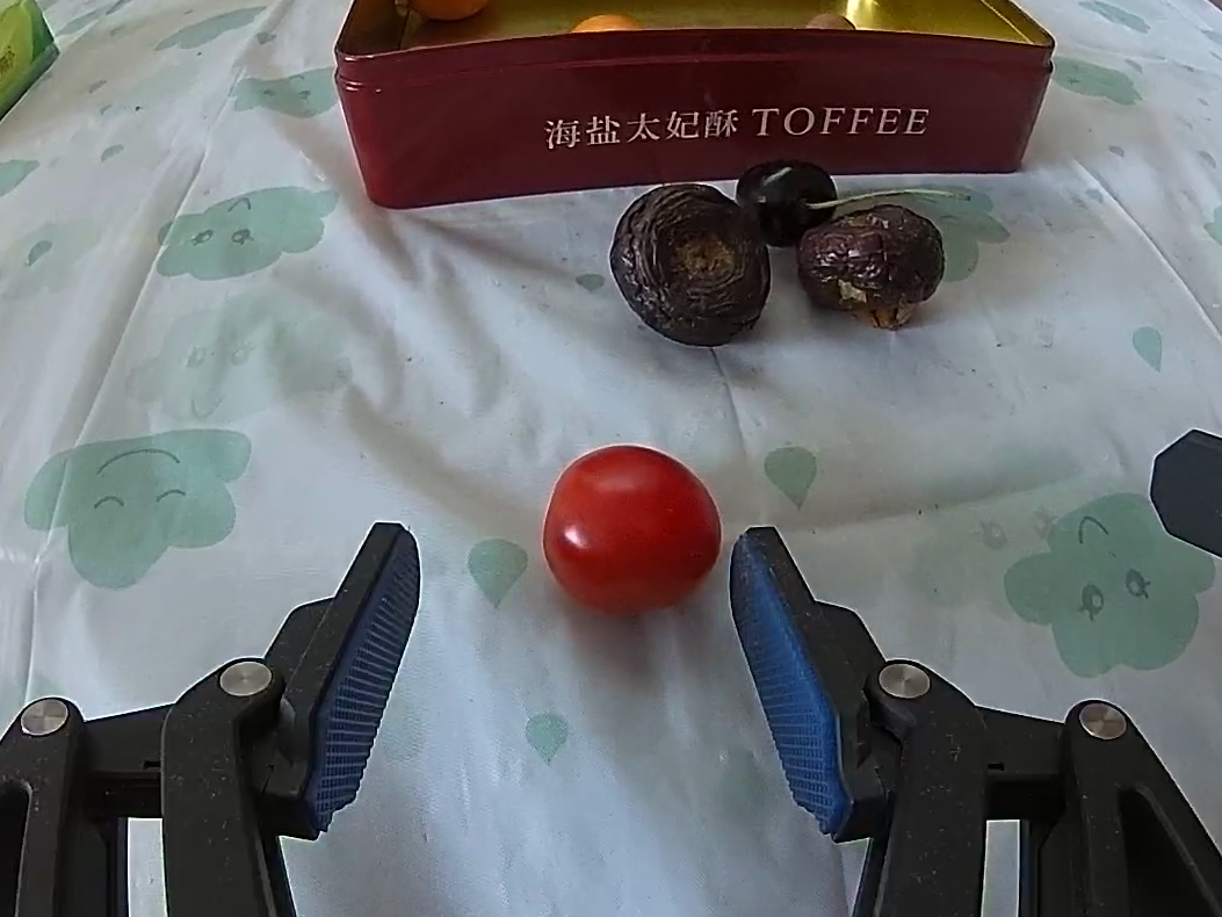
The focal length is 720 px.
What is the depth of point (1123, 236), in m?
0.194
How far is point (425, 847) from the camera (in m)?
0.100
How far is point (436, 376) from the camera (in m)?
0.168
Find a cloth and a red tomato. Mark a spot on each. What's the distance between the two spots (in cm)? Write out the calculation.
Cloth: pixel (577, 869), depth ≈ 9.7 cm
Red tomato: pixel (628, 529), depth ≈ 11.5 cm
Difference across the image ≈ 5.8 cm
Depth difference = 11.5 - 9.7 = 1.8 cm
Total distance = sqrt(difference across the image^2 + depth difference^2) = sqrt(5.8^2 + 1.8^2) = 6.1 cm
